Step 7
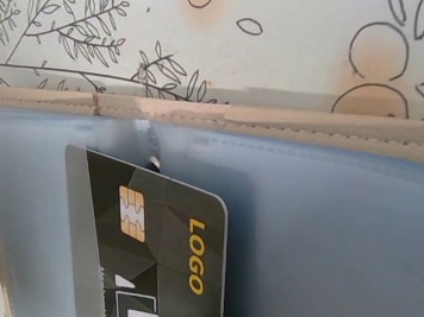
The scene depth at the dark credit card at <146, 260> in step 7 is 96 mm.
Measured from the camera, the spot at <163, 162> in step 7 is 95 mm away.
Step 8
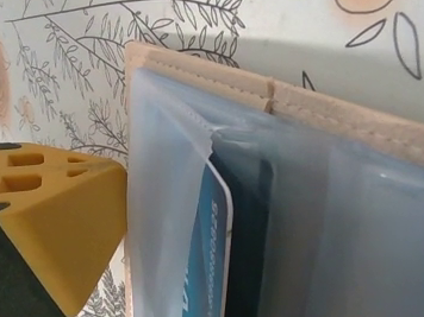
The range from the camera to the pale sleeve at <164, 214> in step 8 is 121 mm.
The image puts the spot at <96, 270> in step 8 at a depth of 122 mm.
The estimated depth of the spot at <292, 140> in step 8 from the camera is 87 mm.
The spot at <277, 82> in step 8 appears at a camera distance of 93 mm.
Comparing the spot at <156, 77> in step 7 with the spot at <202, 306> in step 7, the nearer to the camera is the spot at <202, 306> in step 7.
